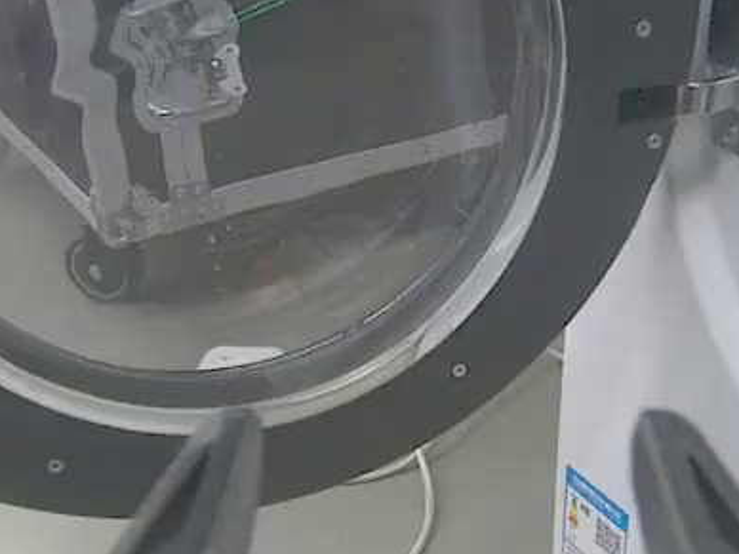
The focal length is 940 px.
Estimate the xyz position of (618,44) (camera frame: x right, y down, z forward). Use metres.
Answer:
(0.116, -0.108, 0.444)

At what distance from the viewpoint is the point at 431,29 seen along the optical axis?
38.6 centimetres

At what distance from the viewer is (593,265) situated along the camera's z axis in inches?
19.25

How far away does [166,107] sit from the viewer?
1.261 ft

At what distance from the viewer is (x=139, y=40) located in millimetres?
373

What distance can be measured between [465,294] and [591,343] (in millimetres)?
243

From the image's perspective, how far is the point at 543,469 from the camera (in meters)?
0.910

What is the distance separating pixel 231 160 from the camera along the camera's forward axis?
1.297 ft

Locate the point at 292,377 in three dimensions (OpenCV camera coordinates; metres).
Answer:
(-0.035, 0.046, 0.420)

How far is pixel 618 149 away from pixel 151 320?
240 mm

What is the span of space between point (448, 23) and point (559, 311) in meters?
0.176

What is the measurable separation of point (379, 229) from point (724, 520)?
0.331 meters

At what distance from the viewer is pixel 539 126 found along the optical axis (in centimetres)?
38.6

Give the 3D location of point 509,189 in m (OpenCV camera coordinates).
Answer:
(0.059, -0.036, 0.396)

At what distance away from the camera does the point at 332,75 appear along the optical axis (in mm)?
388

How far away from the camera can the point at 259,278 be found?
0.416 metres
